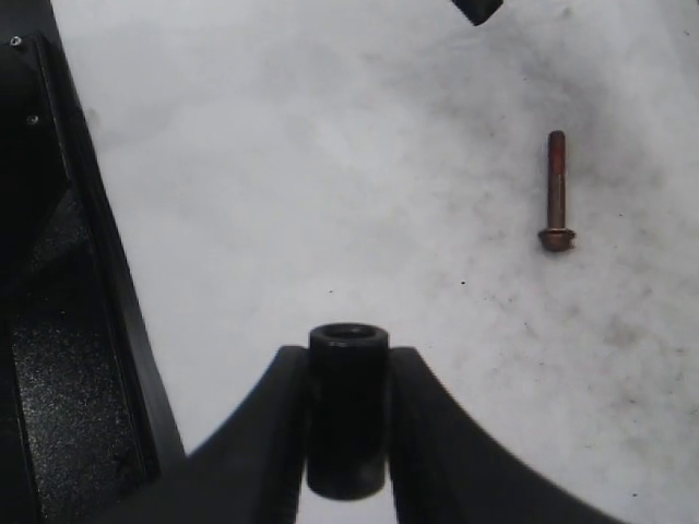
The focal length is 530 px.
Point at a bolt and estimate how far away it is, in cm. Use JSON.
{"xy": [556, 191], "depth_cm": 32.6}
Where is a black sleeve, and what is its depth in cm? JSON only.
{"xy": [347, 409], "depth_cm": 10.5}
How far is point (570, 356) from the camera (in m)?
0.304
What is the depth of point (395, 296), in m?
0.325
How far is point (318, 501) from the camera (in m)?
0.297
